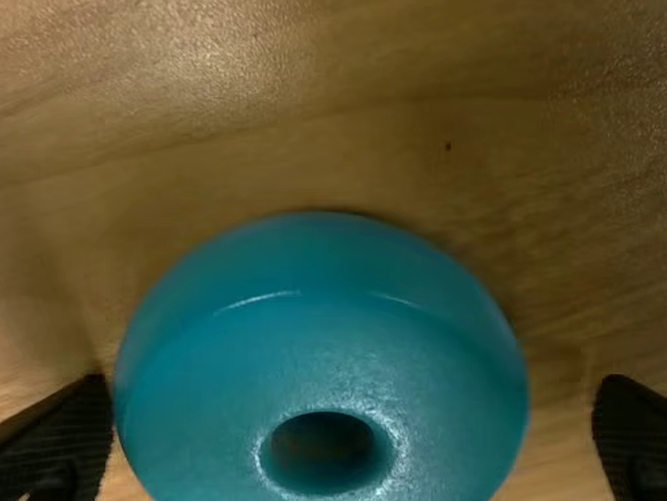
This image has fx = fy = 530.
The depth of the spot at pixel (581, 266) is 3 inches.
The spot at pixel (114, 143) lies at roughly 3 inches from the camera.
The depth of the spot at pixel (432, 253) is 3 inches.
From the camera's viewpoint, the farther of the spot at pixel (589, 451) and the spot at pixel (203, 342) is the spot at pixel (589, 451).
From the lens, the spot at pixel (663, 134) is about 3 inches away.
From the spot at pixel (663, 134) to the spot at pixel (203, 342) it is 3 inches.
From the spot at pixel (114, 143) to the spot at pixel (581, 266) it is 3 inches.
